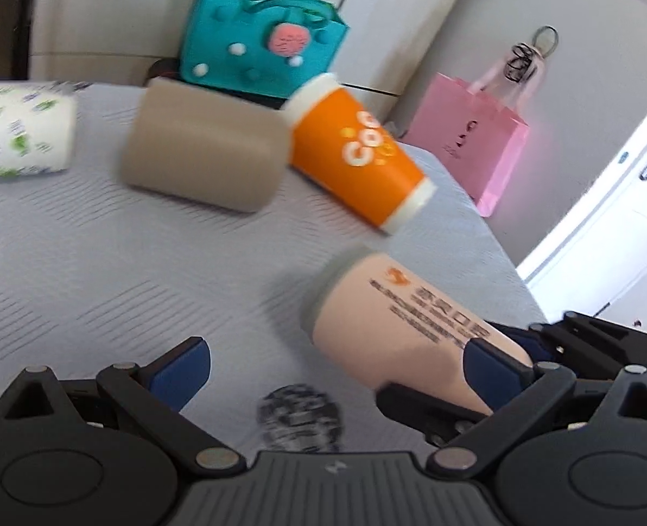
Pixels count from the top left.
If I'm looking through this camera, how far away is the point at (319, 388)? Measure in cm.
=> It's 22.5 centimetres away.
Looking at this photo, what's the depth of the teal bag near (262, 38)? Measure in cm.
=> 65.5 centimetres from the camera.
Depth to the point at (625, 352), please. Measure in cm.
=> Close to 15.8 centimetres.
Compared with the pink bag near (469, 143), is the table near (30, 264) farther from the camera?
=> No
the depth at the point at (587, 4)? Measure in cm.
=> It's roughly 63.6 centimetres from the lens.
